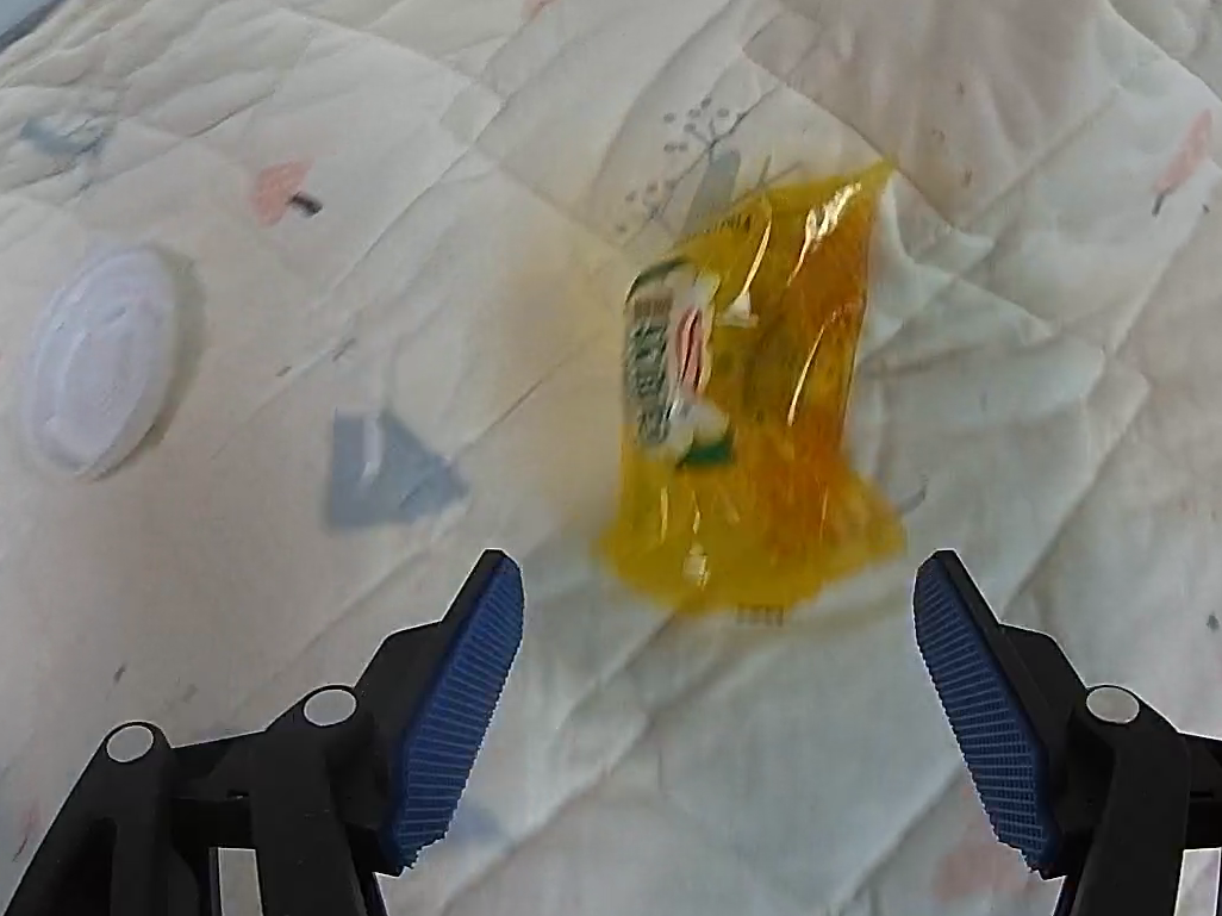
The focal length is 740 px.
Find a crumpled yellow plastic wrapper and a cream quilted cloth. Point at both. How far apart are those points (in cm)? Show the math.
Crumpled yellow plastic wrapper: pixel (755, 400), depth ≈ 15.8 cm
Cream quilted cloth: pixel (1071, 342), depth ≈ 18.7 cm
Gap in the image plane ≈ 9.2 cm
Depth gap = 18.7 - 15.8 = 2.9 cm
Distance = √(gap in the image plane² + depth gap²) = √(9.2² + 2.9²) = 9.6 cm
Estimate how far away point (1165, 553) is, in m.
0.159
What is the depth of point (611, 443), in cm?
18.7
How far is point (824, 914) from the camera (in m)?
0.127
